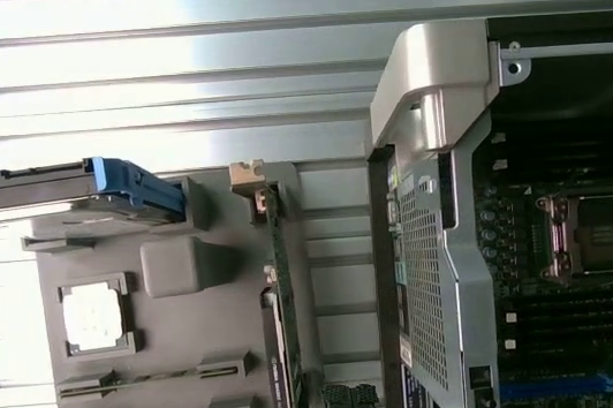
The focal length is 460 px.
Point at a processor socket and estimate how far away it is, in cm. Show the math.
Position in the image: (602, 227)
Opposite edges: (596, 188), (605, 274)
Apparent span = sqrt((605 - 596)^2 + (274 - 188)^2) = 86 px
Actual span: about 6.8 cm
Depth = focal length * actual span / apparent span = 460 * 6.8 / 86 = 36.4 cm
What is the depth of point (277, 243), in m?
0.30
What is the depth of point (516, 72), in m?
0.21
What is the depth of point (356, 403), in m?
0.13
